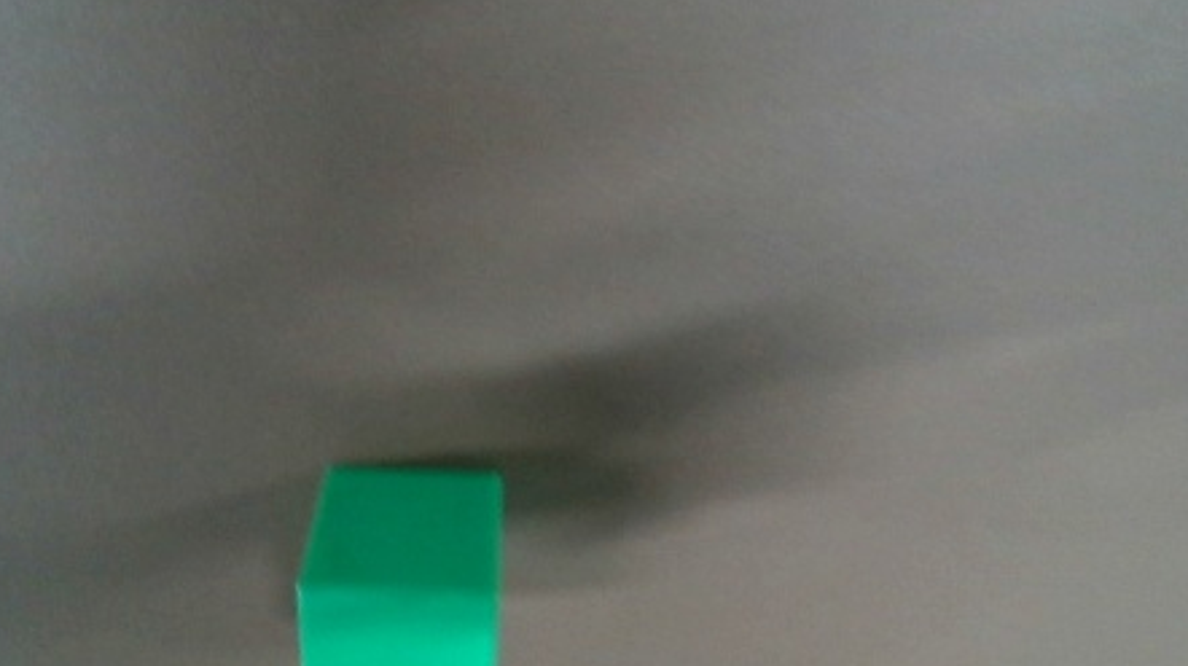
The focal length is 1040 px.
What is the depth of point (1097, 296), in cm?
19.9
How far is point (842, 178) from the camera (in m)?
0.185
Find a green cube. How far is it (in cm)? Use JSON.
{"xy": [404, 554], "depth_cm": 19.7}
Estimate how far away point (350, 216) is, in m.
0.187
